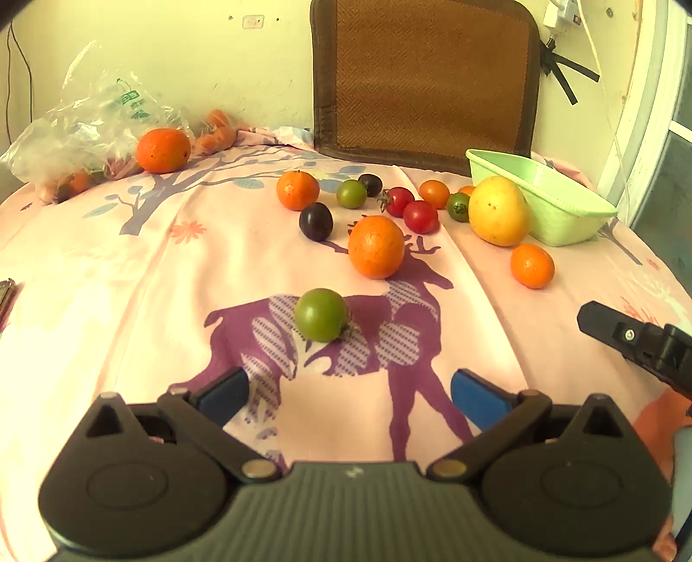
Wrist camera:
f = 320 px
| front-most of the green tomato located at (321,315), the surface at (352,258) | The green tomato located at (321,315). |
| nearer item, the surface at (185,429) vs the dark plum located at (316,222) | The surface at (185,429). |
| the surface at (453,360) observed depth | 174 millimetres. |
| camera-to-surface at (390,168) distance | 412 millimetres. |
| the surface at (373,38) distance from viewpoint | 376 millimetres. |
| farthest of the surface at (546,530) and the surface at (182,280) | The surface at (182,280). |
